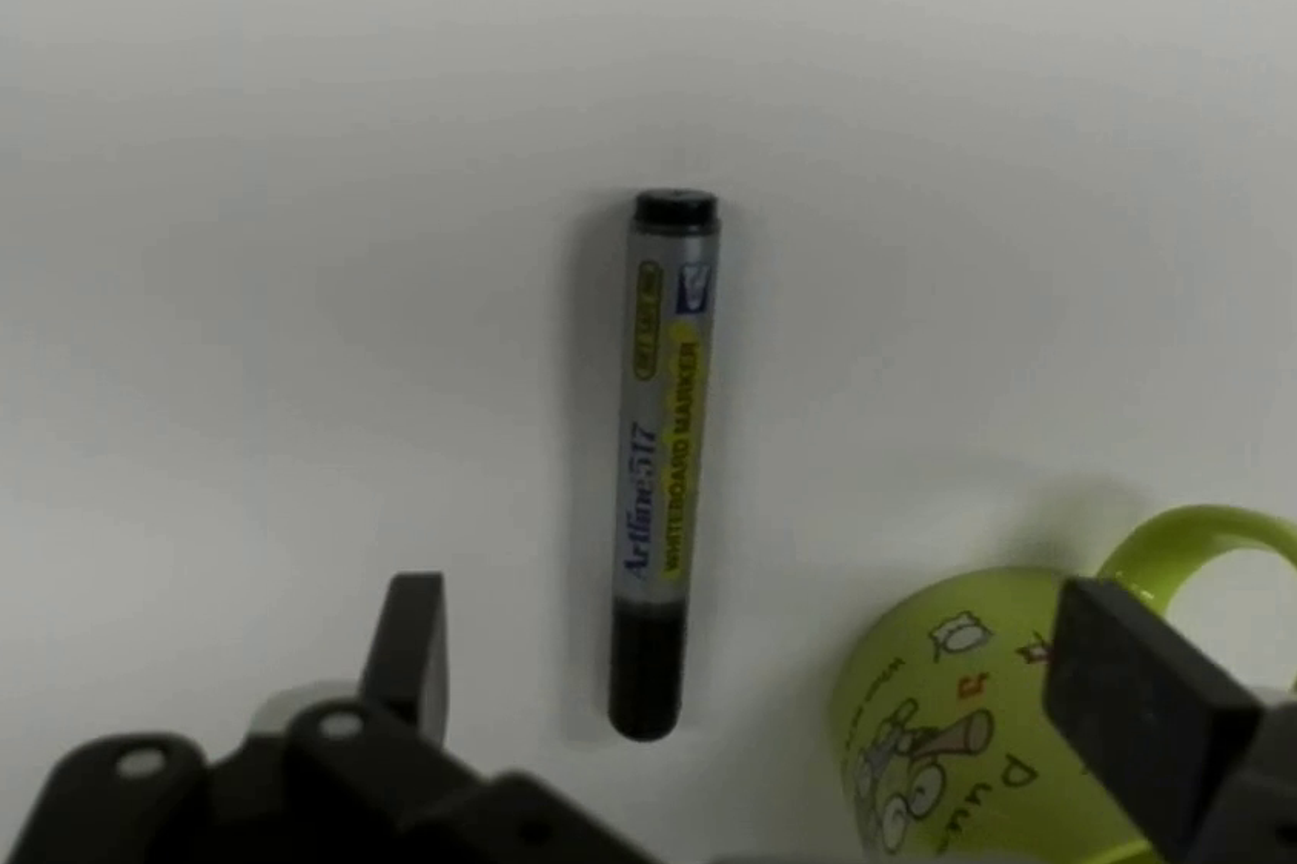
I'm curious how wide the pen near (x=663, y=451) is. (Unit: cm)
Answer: 1.8 centimeters
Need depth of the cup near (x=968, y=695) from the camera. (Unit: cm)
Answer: 23.0 centimeters
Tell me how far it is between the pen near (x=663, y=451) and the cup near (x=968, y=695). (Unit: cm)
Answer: 8.0 centimeters
